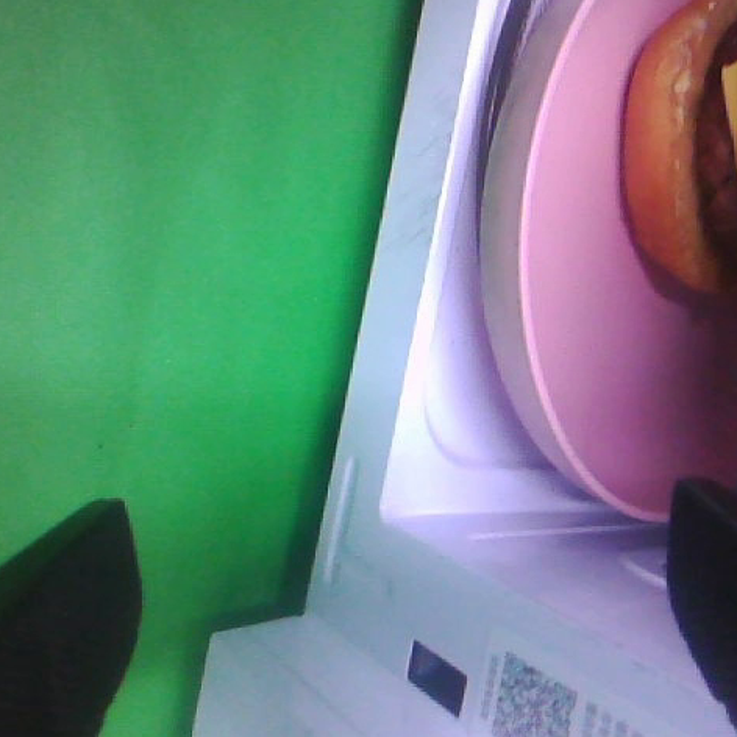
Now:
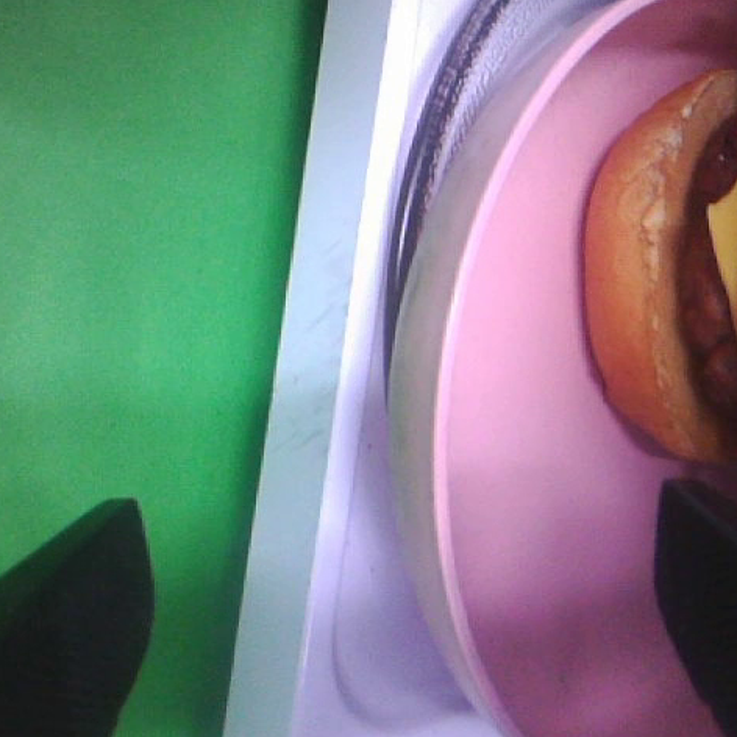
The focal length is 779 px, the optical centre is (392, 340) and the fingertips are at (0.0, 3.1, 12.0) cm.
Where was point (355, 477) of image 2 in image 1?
[450, 263]
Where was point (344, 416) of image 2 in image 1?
[444, 216]
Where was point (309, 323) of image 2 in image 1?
[418, 152]
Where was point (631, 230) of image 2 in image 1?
[664, 92]
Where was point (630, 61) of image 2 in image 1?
out of view
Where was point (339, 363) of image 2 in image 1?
[442, 177]
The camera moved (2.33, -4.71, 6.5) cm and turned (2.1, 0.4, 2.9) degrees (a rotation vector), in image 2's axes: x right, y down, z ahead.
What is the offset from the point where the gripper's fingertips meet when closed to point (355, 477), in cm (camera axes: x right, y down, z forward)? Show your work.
Match in image 1: (450, 263)
Lens distortion: small
Without the rotation = (450, 263) rotated by (-2.1, -0.4, -2.9) degrees = (441, 289)
Disparity in y = 289 - 477 = -188 px
Pixels from centre = 289 - 340 = -51 px
Depth = (focal length * move down - pixels from centre * move ahead) / disparity = (779 * (-4.71) - (-51) * 6.5) / (-188) = (-3669.09 - (-331.5)) / (-188) = -3337.59 / (-188) = 17.8 cm
Right of the camera = (x - centre x) * depth / focal length = (355 - 392) * 17.8 / 779 = -0.8 cm
Down from the camera = (y - centre y) * depth / focal length = (477 - 340) * 17.8 / 779 = 3.1 cm
From the fingertips = (right, down, depth) - fingertips = (-0.8, 3.1, 17.8) - (0.0, 3.1, 12.0) = (-0.8, 0.0, 5.8) cm
Between the fingers? no
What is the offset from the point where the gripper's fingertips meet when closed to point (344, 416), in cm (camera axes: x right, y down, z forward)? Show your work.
Match in image 1: (444, 216)
Lens distortion: small
Without the rotation = (444, 216) rotated by (-2.1, -0.4, -2.9) degrees = (433, 243)
Disparity in y = 243 - 416 = -173 px
Pixels from centre = 243 - 340 = -97 px
Depth = (focal length * move down - pixels from centre * move ahead) / disparity = (779 * (-4.71) - (-97) * 6.5) / (-173) = (-3669.09 - (-630.5)) / (-173) = -3038.59 / (-173) = 17.6 cm
Right of the camera = (x - centre x) * depth / focal length = (344 - 392) * 17.6 / 779 = -1.1 cm
Down from the camera = (y - centre y) * depth / focal length = (416 - 340) * 17.6 / 779 = 1.7 cm
From the fingertips = (right, down, depth) - fingertips = (-1.1, 1.7, 17.6) - (0.0, 3.1, 12.0) = (-1.1, -1.4, 5.6) cm
Between the fingers? no
